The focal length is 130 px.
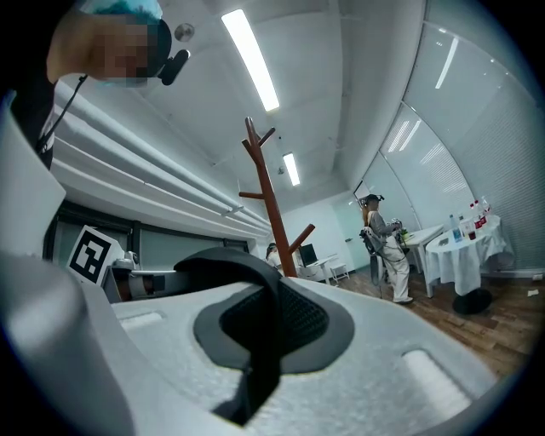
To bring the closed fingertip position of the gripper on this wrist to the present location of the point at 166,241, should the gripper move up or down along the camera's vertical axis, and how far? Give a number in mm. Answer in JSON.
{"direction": "down", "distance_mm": 317}

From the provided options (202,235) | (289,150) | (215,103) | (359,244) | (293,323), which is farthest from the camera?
(359,244)

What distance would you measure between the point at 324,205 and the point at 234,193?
3051mm

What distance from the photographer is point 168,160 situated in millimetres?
924

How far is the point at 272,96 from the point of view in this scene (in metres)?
1.289

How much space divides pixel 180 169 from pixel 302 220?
156.98 inches

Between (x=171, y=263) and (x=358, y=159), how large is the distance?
4543mm

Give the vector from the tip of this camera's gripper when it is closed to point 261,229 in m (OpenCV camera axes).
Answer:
(-0.387, 0.358, 3.622)

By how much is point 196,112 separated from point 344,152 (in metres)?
3.932

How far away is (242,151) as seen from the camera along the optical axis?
263.6cm

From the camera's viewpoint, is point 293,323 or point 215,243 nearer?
point 293,323

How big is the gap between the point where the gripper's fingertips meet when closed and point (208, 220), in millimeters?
2240

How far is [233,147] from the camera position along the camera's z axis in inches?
97.78

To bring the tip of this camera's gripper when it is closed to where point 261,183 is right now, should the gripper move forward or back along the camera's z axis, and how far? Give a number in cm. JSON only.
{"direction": "forward", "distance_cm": 30.9}

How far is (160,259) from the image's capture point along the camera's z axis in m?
1.322

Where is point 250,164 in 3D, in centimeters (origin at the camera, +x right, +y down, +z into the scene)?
(-59.9, -128.3, 310.1)

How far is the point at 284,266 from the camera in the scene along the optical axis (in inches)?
12.76

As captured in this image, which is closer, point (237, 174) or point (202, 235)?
point (202, 235)

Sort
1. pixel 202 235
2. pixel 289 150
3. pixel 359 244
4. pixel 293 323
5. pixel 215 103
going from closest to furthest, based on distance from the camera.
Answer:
pixel 293 323, pixel 215 103, pixel 202 235, pixel 289 150, pixel 359 244

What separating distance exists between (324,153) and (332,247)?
2.979 meters

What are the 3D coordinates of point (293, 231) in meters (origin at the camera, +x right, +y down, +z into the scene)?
(0.669, 0.559, 4.505)

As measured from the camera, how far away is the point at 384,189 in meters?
2.405

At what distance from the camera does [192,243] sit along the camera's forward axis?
76.99 inches

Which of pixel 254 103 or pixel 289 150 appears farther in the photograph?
pixel 289 150

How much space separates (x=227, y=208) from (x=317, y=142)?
2836 mm

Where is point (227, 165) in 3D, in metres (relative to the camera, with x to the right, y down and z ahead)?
(-1.124, -1.201, 2.888)

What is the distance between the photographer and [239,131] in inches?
85.81
